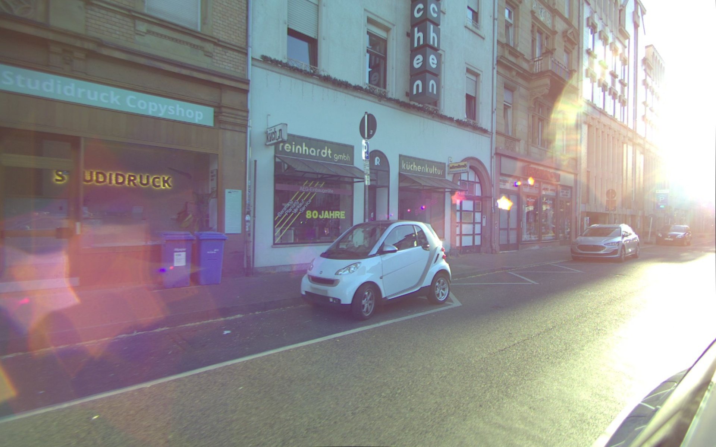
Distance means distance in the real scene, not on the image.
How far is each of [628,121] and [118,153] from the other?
3610cm

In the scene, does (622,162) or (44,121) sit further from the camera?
(622,162)

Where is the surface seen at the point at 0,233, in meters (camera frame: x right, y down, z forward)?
(-6.25, 0.24, 6.56)

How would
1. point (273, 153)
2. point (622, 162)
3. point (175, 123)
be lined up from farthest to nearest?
1. point (622, 162)
2. point (273, 153)
3. point (175, 123)

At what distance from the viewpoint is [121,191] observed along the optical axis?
10178 millimetres

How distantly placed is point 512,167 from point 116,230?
52.7 ft

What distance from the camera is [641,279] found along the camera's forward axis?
31.1ft

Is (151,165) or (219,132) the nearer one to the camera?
(219,132)

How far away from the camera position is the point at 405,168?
12.8 m

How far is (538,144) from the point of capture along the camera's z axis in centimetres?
1963

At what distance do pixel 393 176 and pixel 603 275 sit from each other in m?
6.71

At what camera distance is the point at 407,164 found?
12.8 meters

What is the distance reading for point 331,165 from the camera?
10098 millimetres

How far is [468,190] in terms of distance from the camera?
15.7 m

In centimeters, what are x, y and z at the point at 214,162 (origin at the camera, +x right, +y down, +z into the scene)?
(-334, -132, 888)

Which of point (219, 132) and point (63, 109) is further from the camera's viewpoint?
point (219, 132)

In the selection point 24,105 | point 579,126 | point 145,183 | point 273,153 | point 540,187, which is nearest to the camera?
point 24,105

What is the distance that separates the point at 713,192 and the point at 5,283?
7588 centimetres

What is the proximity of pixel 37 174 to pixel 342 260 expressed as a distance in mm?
9054

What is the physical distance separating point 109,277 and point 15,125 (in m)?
2.93

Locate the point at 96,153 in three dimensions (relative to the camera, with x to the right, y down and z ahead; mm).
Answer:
(-6797, -1682, 9777)

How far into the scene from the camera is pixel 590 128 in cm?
2580

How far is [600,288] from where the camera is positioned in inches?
331
